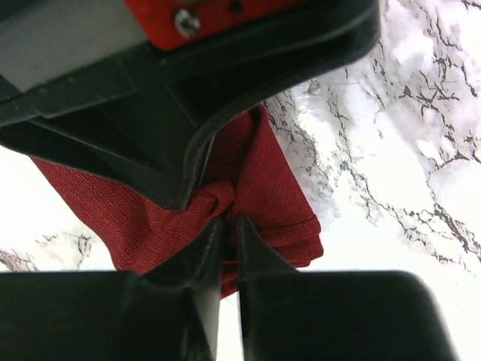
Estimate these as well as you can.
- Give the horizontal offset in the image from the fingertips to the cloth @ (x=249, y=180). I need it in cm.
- right by 0.9 centimetres
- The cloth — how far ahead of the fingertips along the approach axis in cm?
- 0.8 centimetres
